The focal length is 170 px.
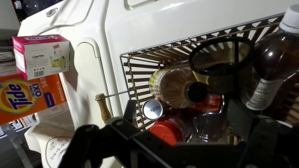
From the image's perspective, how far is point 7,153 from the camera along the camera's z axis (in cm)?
154.0

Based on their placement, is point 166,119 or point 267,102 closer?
point 267,102

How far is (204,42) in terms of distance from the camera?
0.917 feet

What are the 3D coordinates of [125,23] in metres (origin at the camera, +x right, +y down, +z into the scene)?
(-0.072, -0.171, 0.476)

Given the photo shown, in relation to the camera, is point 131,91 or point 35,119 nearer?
point 131,91

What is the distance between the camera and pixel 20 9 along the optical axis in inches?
63.61

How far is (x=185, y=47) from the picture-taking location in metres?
0.340

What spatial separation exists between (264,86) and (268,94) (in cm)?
2.2

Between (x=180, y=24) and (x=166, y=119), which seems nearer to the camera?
(x=166, y=119)

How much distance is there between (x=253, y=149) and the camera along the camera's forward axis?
0.082 m

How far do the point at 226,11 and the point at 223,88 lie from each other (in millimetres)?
187

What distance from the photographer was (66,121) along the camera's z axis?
2.636 ft

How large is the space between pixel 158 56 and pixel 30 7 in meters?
1.793

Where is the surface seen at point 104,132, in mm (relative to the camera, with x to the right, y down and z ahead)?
(-30, 31, 113)

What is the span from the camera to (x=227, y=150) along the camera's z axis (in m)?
0.092

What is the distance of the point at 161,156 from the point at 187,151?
0.056 ft

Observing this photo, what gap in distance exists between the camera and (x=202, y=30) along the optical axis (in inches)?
14.52
